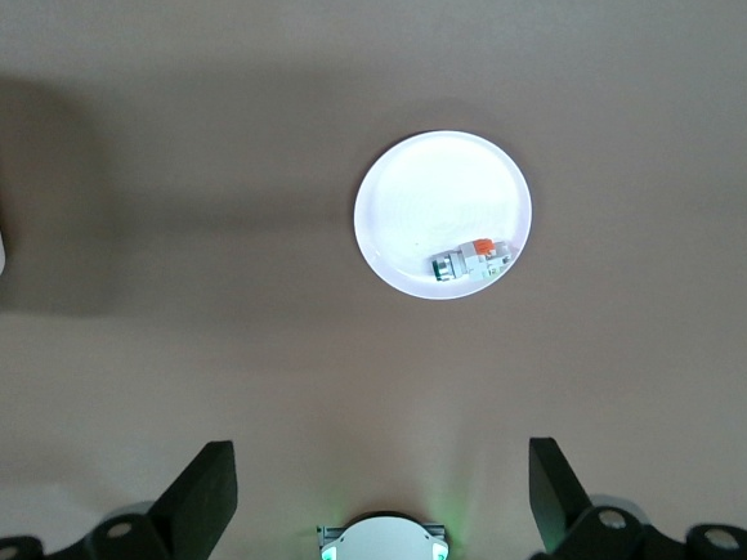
Tell me the width of the plate in the real world. Report lengths in cm. Digits only. 18.5
